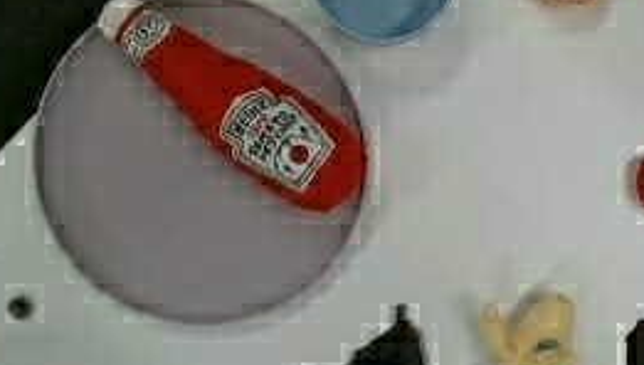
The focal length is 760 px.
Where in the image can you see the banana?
[529, 363]

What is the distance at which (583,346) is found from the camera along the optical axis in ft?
1.883

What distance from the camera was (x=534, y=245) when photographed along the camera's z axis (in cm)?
58.3

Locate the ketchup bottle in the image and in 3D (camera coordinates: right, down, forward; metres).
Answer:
(243, 139), at (-0.056, -0.031, 0.550)

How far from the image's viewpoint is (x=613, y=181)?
58.3cm

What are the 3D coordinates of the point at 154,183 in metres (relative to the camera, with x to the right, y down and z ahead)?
(-0.129, 0.001, 0.601)

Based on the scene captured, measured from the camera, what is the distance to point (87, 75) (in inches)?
24.05

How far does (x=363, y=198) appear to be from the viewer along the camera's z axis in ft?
1.944

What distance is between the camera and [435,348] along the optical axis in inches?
22.94

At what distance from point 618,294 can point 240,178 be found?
308 mm

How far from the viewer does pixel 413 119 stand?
600 millimetres

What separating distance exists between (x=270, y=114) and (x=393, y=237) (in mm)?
138

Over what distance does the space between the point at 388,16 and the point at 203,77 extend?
0.493 ft

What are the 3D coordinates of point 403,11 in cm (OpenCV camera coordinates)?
(6.3, -13.3, 59.4)

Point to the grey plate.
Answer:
(112,230)

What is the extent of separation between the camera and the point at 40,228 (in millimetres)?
609

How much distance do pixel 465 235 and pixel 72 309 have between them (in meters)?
0.309
